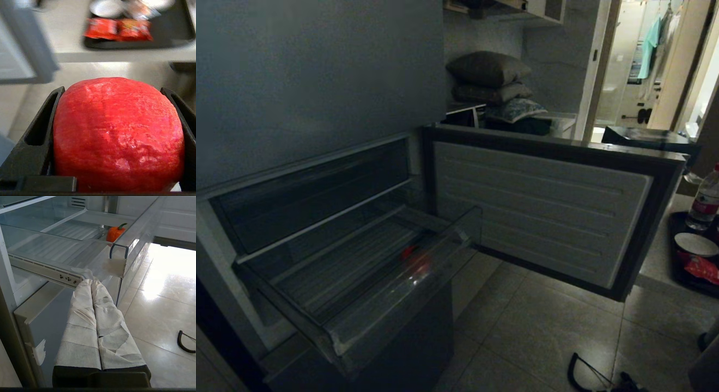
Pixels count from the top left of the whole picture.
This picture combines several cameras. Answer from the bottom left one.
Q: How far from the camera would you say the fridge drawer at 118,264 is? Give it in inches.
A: Estimated at 11.9 inches.
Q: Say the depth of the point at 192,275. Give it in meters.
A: Roughly 1.736 meters from the viewpoint.
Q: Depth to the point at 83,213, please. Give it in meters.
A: Estimated at 0.686 meters.
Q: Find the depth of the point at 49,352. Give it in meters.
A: Close to 0.554 meters.
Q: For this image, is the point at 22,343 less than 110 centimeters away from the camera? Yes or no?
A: yes
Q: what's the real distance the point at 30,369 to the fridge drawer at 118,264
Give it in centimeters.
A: Roughly 45.9 centimeters in a straight line.
